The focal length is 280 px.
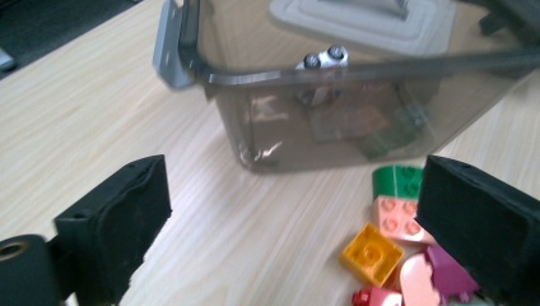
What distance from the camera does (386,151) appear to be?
23.2 centimetres

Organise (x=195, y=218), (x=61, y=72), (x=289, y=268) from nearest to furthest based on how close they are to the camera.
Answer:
(x=289, y=268) < (x=195, y=218) < (x=61, y=72)

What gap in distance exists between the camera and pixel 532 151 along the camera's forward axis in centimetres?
26.6

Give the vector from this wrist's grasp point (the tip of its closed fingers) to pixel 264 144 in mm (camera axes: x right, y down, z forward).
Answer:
(-14, -14, 90)

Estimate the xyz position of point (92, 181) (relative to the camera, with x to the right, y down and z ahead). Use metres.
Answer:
(-0.162, 0.026, 0.250)

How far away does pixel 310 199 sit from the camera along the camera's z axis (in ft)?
0.79

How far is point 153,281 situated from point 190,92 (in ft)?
0.64

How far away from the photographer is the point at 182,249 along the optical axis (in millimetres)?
217

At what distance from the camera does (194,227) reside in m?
0.23

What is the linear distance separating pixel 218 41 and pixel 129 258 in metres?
0.21

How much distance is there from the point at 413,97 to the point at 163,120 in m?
0.23

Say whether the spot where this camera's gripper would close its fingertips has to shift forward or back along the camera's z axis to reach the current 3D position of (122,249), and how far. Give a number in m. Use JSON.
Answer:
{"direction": "back", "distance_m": 0.048}

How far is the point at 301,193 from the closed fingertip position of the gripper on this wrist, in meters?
0.13

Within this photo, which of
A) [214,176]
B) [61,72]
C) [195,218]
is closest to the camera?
[195,218]

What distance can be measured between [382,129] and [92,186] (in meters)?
0.25

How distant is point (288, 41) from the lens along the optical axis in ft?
1.19

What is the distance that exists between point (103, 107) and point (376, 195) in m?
0.29

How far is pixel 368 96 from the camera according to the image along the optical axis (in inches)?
6.35

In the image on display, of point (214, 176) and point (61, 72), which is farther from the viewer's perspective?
point (61, 72)

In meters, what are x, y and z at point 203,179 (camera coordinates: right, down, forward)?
(-0.060, 0.024, 0.251)

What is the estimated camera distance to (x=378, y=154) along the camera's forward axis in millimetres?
237

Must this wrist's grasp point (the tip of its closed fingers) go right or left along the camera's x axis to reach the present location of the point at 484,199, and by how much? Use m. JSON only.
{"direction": "right", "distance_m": 0.045}

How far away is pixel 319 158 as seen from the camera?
0.23 m

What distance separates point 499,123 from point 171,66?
12.70 inches

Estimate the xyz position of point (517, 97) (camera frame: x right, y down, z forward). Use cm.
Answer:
(27.6, -6.2, 30.5)

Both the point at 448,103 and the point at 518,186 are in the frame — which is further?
the point at 518,186

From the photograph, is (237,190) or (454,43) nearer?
(237,190)
